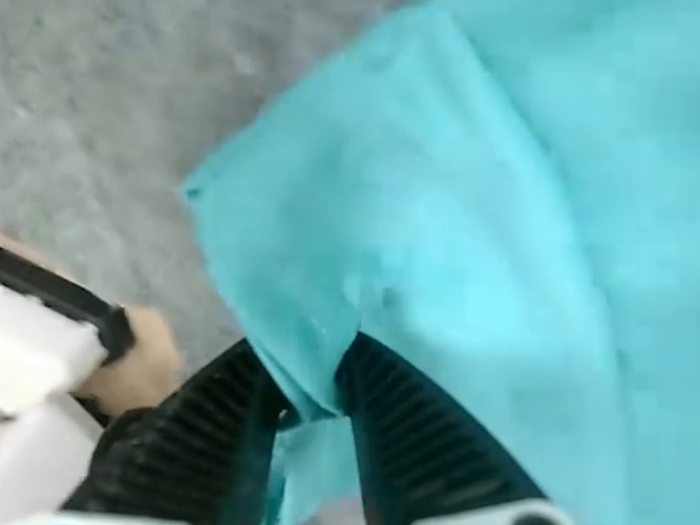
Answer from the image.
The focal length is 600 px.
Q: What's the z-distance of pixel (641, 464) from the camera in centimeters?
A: About 13.2 cm.
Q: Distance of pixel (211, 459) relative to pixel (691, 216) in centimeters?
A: About 8.6 cm.
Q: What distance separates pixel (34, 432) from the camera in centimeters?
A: About 14.2 cm.
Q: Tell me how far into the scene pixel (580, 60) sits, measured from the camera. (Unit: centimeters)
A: About 8.9 cm.
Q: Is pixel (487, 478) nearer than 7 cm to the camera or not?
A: No.
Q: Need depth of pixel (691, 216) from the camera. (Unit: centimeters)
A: About 9.8 cm.
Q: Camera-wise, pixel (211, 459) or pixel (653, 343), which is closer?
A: Pixel (211, 459).
